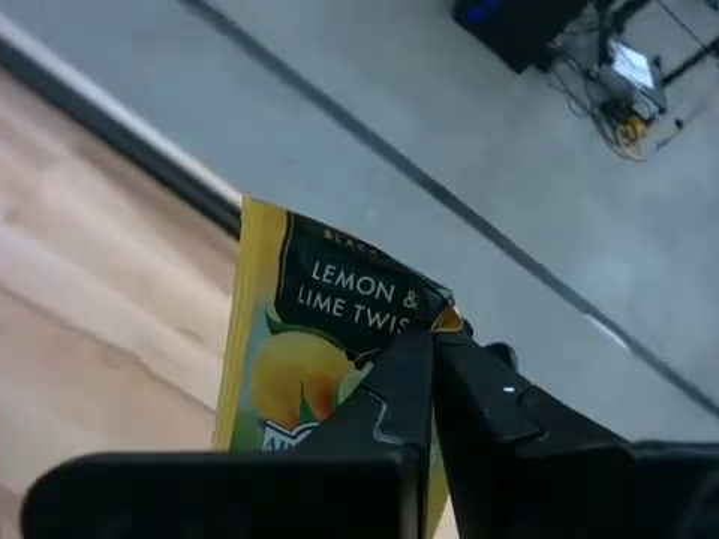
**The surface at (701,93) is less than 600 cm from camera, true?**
Yes

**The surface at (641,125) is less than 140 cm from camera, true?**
No

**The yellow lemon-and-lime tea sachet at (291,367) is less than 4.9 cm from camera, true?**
No

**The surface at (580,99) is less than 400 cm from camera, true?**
Yes

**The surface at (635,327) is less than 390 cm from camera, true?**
Yes

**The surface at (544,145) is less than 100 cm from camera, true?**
No

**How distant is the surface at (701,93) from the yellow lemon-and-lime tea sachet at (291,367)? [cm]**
Roughly 419 cm

